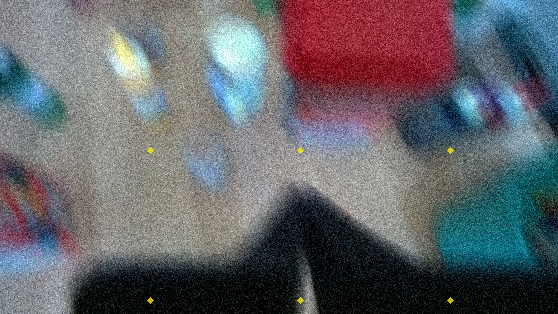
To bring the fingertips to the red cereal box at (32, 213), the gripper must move twenty centimetres to the left, six centimetres down and nine centimetres forward.
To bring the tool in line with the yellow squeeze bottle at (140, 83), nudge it left.
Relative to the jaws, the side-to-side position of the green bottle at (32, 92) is twenty-four centimetres to the left.
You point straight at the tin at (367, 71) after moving one centimetre to the right and five centimetres up.
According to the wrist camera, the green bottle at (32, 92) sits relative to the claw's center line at two centimetres up.
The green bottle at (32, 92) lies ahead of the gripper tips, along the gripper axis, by seventeen centimetres.
